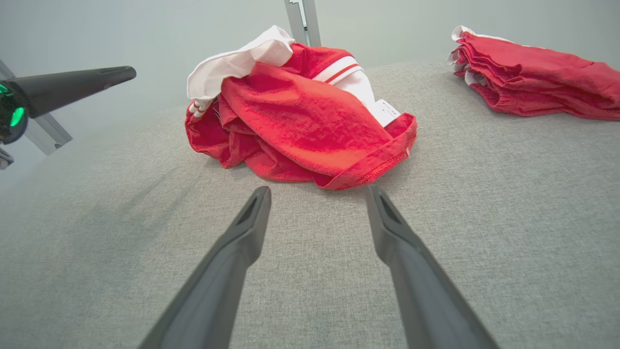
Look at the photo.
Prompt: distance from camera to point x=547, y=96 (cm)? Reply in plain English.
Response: The camera is separated from point x=547, y=96 by 23.5 cm.

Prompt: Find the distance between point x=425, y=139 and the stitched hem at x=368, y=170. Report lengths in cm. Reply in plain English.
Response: The estimated distance from the stitched hem at x=368, y=170 to point x=425, y=139 is 10.2 cm.

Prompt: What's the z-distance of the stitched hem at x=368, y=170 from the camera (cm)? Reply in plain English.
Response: The stitched hem at x=368, y=170 is at a depth of 19.3 cm.

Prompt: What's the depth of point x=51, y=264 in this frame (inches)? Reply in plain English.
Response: Measured from the camera, point x=51, y=264 is 9.6 in away.

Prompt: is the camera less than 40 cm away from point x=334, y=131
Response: Yep

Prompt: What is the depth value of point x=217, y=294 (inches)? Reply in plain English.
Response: Along the camera's viewing axis, point x=217, y=294 is 2.5 in out.

